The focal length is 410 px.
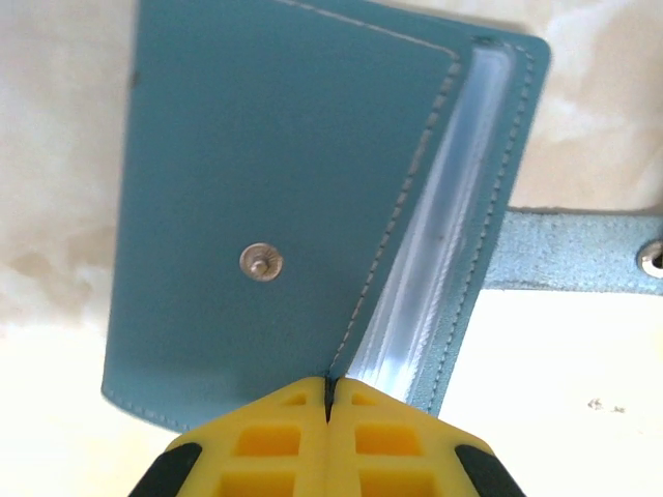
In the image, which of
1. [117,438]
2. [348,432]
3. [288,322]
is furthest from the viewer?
[117,438]

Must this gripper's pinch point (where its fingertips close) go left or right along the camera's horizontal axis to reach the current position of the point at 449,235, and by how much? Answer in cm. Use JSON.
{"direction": "right", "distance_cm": 2.9}

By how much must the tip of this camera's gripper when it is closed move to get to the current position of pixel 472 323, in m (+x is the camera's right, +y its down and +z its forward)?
(0.041, -0.014, 0.021)

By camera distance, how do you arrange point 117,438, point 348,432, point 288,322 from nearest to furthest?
point 348,432, point 288,322, point 117,438

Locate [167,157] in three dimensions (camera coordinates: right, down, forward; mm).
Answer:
(-35, -21, 90)

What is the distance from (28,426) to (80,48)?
112mm

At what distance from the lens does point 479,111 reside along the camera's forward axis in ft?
0.30

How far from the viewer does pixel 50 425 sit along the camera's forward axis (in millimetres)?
125

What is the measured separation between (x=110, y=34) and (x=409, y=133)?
71 mm

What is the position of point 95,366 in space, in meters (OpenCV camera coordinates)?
(-0.067, 0.033, 0.119)

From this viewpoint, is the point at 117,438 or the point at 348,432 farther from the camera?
the point at 117,438

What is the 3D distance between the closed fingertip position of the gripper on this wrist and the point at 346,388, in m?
0.01

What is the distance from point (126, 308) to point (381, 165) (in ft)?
0.23

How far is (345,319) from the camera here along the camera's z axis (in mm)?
90

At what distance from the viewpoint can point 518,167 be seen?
9.5 centimetres

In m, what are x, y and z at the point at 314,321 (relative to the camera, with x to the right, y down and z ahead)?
(-0.002, 0.016, 0.091)

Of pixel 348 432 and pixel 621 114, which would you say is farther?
pixel 621 114

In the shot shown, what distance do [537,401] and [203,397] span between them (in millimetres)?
98

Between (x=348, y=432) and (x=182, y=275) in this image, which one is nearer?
(x=348, y=432)

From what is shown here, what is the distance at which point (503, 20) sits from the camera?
0.299ft

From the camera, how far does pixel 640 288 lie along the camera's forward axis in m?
0.11

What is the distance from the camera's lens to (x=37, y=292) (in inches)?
4.38

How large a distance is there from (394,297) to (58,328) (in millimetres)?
94

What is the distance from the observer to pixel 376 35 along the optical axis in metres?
0.08

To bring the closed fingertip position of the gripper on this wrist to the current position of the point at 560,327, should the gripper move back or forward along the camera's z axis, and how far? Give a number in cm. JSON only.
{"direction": "forward", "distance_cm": 2.2}

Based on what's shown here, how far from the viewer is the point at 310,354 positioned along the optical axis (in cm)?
9.3

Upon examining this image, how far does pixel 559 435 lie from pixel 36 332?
0.528ft
